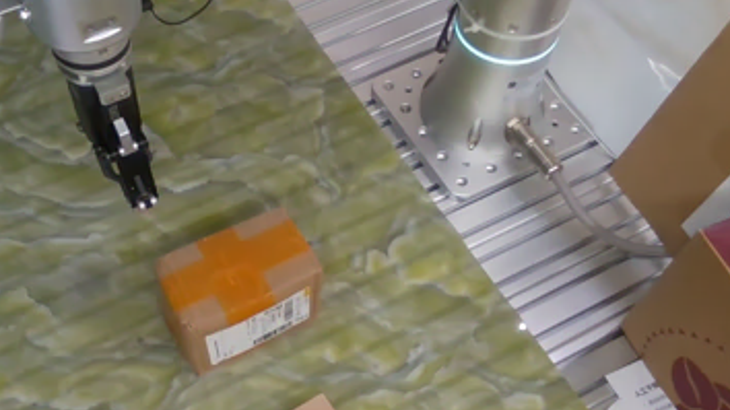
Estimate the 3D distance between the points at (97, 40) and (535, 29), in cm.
53.4
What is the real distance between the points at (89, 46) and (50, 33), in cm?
3.2
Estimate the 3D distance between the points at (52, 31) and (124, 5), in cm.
6.2
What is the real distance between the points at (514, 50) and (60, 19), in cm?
56.7
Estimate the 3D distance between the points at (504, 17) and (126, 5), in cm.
47.9
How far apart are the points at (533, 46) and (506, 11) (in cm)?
6.7
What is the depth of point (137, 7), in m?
0.785
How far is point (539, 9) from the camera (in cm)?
104.2
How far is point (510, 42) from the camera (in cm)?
108.5
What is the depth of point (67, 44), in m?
0.770
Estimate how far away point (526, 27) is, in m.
1.065
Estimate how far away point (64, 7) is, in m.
0.734
